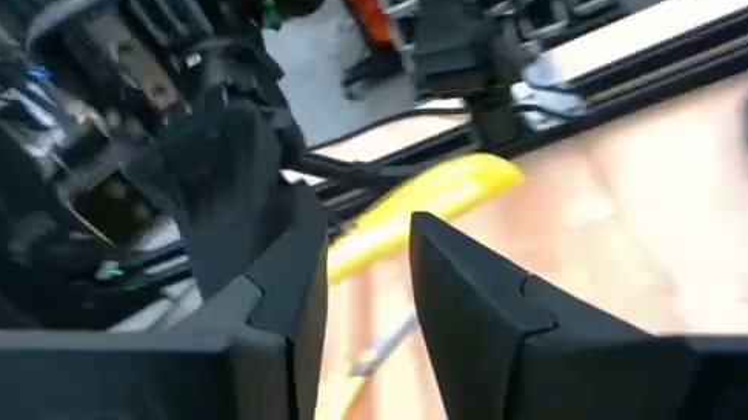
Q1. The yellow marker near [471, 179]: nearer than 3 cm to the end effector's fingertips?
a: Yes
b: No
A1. b: No

